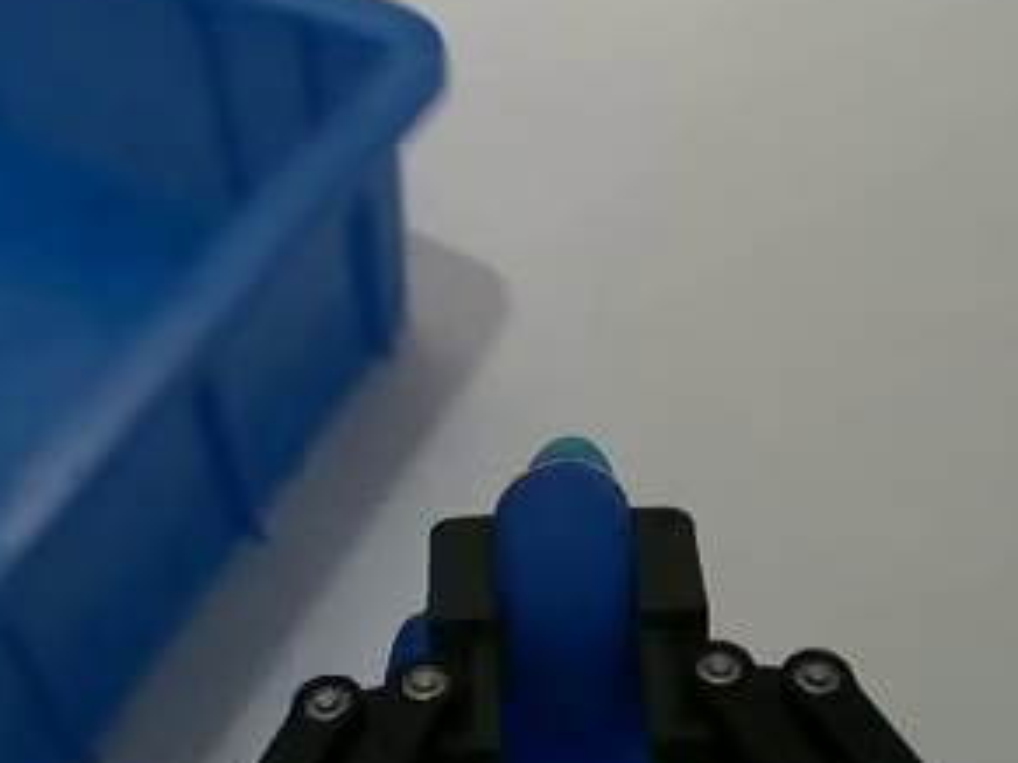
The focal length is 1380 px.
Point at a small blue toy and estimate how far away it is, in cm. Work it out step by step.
Position in the image: (568, 659)
Edges: (505, 640), (638, 635)
Apparent size = √((638 - 505)² + (640 - 635)²) = 133 px
Physical size ≈ 1.5 cm
Distance = focal length · physical size / apparent size = 1380 · 1.5 / 133 = 15.6 cm
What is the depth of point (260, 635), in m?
0.242
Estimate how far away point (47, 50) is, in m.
0.292
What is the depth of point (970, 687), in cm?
23.6
